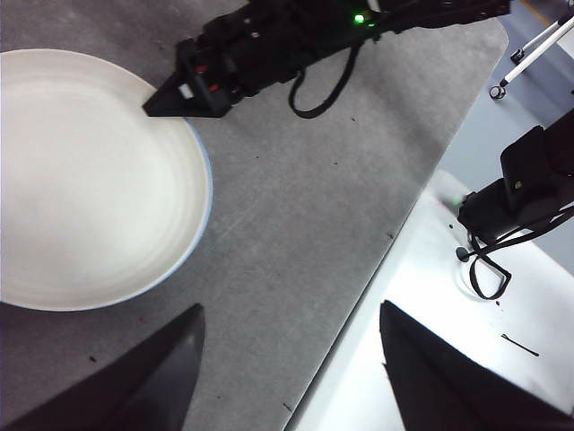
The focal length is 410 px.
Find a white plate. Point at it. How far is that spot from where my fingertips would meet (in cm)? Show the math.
Where the fingertips would meet: at (297, 314), depth ≈ 12.3 cm
White plate: at (81, 179), depth ≈ 32.0 cm
Forward = object depth - fingertip depth = 32.0 - 12.3 = 19.7 cm
Right of the fingertips ≈ -16.7 cm
Down from the fingertips ≈ -5.8 cm
Distance = √(forward² + right² + down²) = √(19.7² + (-16.7)² + (-5.8)²) = 26.5 cm
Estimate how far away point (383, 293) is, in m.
0.431
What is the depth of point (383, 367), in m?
0.395
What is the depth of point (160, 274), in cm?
30.0
